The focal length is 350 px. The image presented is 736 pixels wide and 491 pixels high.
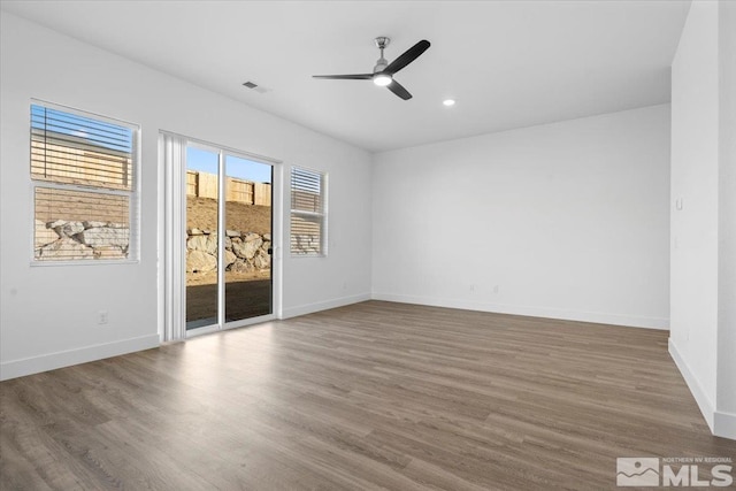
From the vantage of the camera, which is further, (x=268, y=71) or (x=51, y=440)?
(x=268, y=71)

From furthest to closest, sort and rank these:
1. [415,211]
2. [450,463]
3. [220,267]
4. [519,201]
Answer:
[415,211]
[519,201]
[220,267]
[450,463]

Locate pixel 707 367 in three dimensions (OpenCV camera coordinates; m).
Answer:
(2.27, 0.81, 2.34)

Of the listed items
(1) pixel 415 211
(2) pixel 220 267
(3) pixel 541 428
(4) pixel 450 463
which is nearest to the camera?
(4) pixel 450 463

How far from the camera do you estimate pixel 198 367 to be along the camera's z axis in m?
3.29

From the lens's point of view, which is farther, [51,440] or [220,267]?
[220,267]

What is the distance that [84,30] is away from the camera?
10.5 ft

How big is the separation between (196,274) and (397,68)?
4950 millimetres

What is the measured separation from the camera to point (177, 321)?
13.9 ft

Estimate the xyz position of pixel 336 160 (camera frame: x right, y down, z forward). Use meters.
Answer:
(-0.60, -1.60, 6.61)

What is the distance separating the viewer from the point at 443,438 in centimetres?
206

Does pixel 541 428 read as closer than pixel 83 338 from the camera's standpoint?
Yes

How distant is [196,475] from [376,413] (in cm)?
112

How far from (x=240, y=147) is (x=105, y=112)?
1590 millimetres

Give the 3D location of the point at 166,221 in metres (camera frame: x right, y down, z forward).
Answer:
(-2.39, -0.29, 4.15)

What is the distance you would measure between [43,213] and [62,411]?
1.84 metres

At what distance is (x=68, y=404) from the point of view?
2.50 metres

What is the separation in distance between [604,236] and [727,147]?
3.43 meters

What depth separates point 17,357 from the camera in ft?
9.80

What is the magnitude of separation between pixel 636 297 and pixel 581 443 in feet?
13.2

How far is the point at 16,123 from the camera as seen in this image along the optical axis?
301 centimetres

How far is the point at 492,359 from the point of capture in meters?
3.55

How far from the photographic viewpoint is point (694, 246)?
8.80 feet
